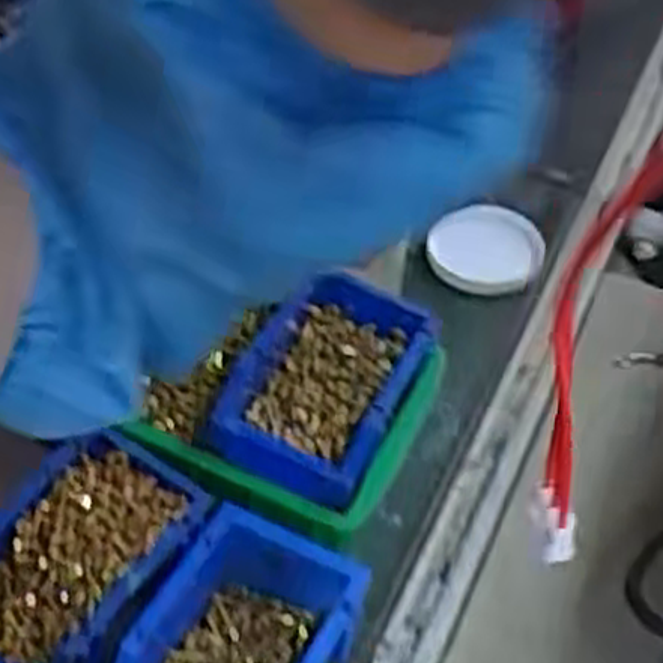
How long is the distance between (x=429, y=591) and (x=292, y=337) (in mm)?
206

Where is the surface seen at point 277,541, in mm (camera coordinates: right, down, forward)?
(-34, 132, 721)

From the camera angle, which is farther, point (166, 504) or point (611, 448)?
point (611, 448)

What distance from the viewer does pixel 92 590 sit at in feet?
2.27

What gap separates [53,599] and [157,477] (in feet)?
0.33

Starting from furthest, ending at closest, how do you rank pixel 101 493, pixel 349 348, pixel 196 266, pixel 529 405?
pixel 529 405 → pixel 349 348 → pixel 101 493 → pixel 196 266

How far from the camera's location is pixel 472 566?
82.9cm

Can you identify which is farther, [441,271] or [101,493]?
[441,271]

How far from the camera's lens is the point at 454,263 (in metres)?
0.99

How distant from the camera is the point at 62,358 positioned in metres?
0.32

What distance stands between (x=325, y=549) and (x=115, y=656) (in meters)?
0.14

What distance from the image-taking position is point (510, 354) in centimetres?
96.6

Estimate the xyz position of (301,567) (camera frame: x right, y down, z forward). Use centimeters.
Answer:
(-1.9, 14.8, 72.2)

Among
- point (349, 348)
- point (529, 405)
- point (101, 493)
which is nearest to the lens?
point (101, 493)

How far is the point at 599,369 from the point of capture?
105.1 cm

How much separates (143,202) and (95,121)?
0.91 inches

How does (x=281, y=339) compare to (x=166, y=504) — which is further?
(x=281, y=339)

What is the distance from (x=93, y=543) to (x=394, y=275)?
401 mm

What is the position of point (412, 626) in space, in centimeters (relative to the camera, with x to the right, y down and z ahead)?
(5.6, 20.4, 79.9)

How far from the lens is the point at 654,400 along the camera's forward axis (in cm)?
97.8

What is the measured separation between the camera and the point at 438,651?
0.78 metres

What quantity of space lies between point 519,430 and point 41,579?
42.1 cm

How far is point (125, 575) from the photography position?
0.70 m
